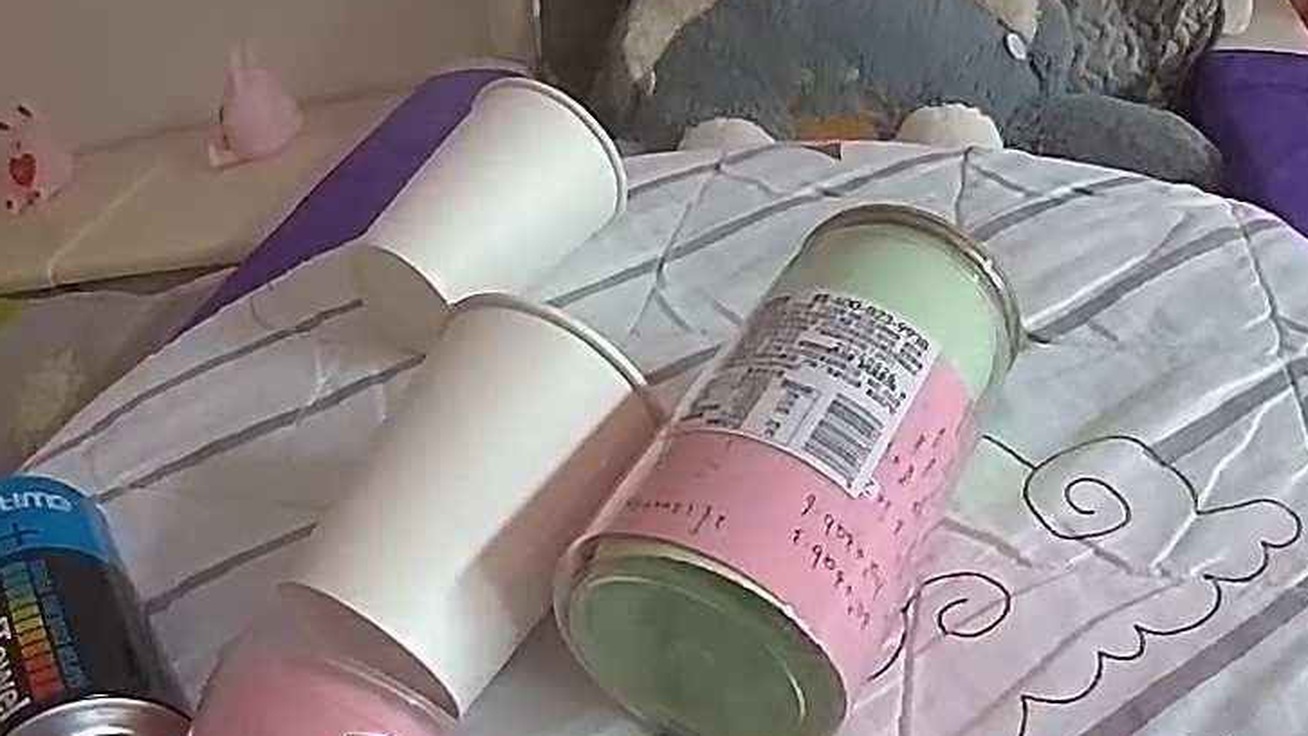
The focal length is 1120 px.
Sweeping your eyes across from the right edge, would the grey plush toy located at [937, 31] be seen before or after the midpoint?
Answer: before
Scanning the picture right to left like Arabic text, which would you reach first, the white paper cup located at [525, 177] or the grey plush toy located at [937, 31]?
Answer: the grey plush toy
Would the white paper cup located at [525, 177] need a longer hook than the grey plush toy located at [937, 31] to pull it in to the camera?
Answer: no
